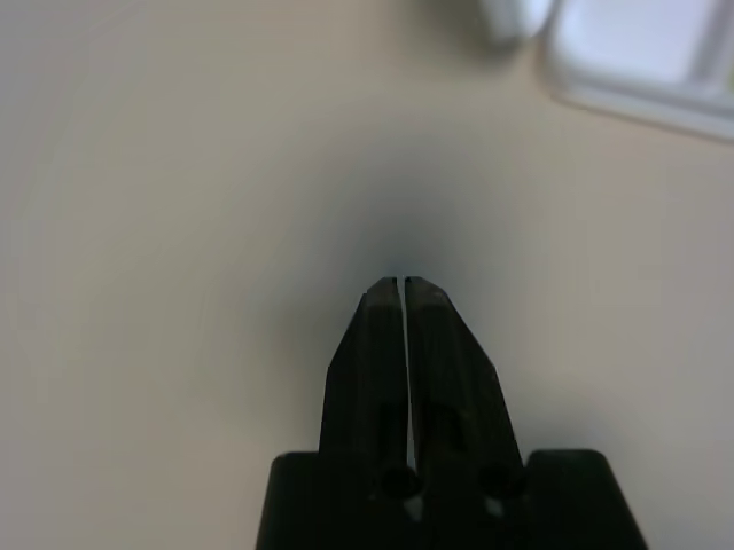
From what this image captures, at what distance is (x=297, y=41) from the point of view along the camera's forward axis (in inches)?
6.48

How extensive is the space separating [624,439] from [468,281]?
0.211 ft

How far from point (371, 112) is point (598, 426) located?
0.12m

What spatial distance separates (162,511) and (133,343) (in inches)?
2.43

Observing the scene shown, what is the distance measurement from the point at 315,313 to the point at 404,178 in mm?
54

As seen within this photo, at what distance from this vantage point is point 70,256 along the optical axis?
0.588 feet

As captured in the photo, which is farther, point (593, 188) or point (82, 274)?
point (82, 274)

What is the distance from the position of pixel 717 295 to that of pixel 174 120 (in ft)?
0.63

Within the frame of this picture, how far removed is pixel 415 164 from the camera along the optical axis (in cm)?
15.2

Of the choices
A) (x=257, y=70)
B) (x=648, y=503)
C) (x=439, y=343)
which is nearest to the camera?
(x=439, y=343)

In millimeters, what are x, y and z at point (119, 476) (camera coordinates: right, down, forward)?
(-92, 74, 167)

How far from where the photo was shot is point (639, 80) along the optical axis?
0.448 ft

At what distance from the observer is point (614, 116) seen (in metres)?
0.14

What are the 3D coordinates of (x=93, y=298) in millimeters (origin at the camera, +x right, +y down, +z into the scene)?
(-106, 8, 175)

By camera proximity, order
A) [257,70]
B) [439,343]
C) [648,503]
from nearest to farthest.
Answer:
[439,343], [648,503], [257,70]

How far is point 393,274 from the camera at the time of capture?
5.94 inches

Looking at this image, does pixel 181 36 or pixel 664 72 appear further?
pixel 181 36

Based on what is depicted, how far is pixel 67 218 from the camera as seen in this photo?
0.18 m

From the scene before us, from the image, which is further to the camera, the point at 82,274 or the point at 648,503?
the point at 82,274

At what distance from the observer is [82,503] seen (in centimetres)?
16.9

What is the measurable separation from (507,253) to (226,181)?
0.10 m

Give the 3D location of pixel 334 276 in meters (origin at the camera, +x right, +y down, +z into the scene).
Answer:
(-0.011, 0.000, 0.154)

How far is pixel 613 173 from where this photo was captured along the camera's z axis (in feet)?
0.45
